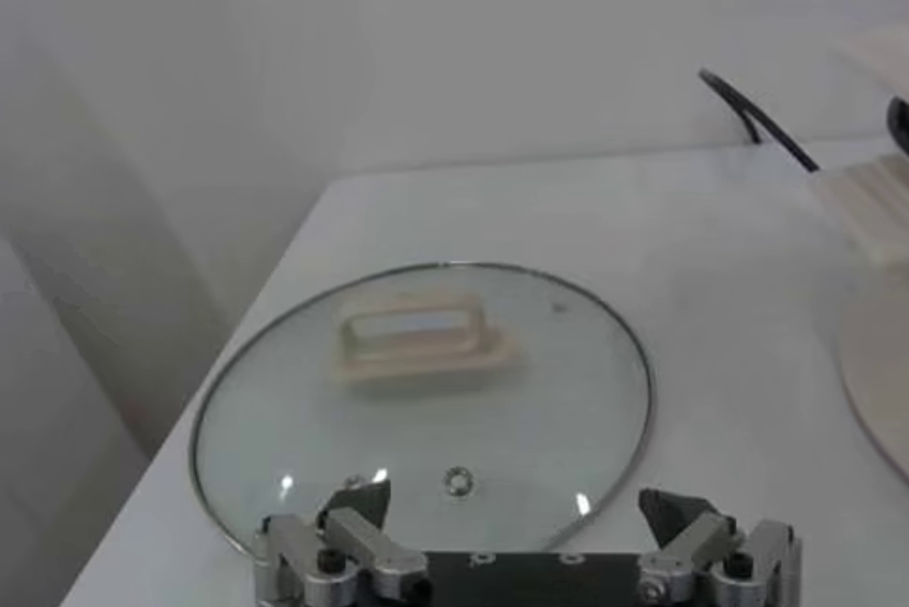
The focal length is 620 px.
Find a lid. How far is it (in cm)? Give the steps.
Location: (449, 378)
Opposite edges: (199, 408), (652, 405)
Size in the image = sqrt((652 - 199)**2 + (408 - 405)**2) = 453 px
Physical size ~ 27.6 cm
Depth = focal length * physical size / size in the image = 620 * 27.6 / 453 = 37.8 cm
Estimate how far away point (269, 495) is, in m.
0.33
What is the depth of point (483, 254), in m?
0.51
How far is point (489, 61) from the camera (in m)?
0.59
